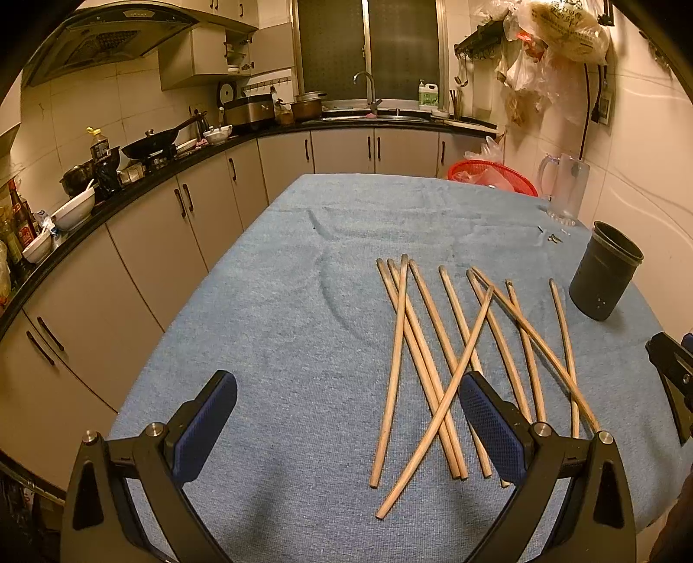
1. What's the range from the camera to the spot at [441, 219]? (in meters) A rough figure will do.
0.40m
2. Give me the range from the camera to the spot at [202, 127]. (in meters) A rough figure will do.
1.29m
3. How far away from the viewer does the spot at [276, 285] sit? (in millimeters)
283mm
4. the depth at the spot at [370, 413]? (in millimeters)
174mm
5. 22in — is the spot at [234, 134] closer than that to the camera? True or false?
false
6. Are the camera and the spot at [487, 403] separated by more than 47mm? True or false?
true
